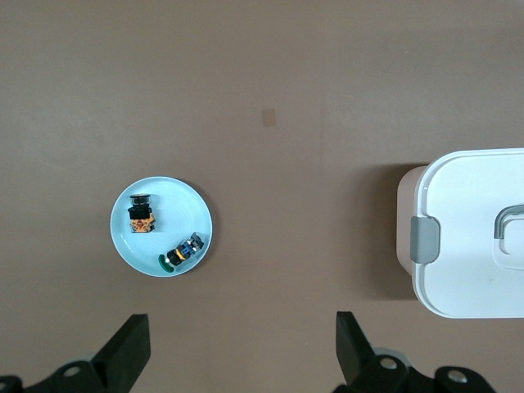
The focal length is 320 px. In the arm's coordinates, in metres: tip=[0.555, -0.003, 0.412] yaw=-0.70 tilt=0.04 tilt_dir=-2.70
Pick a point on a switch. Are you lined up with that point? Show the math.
Switch: pixel (142, 218)
Going straight down, the gripper lands at: (262, 205)
Offset right in the picture ~ -0.213 m
Offset up in the picture ~ -0.015 m
Picture right, in the arm's axes = (cos(yaw), sin(yaw)) = (cos(-0.70), sin(-0.70)) = (0.765, -0.644)
Picture up, in the arm's axes = (-sin(yaw), cos(yaw)) = (0.644, 0.765)
Move = offset right * picture right + offset up * picture up = -0.213 * (0.765, -0.644) + (-0.015) * (0.644, 0.765) = (-0.173, 0.126) m
New position = tip + move = (0.555, -0.003) + (-0.173, 0.126) = (0.382, 0.123) m
Distance to move = sqrt((-0.173)**2 + 0.126**2) = 0.214 m
Lined up (within 0.02 m)? 0.214 >= 0.02, so no
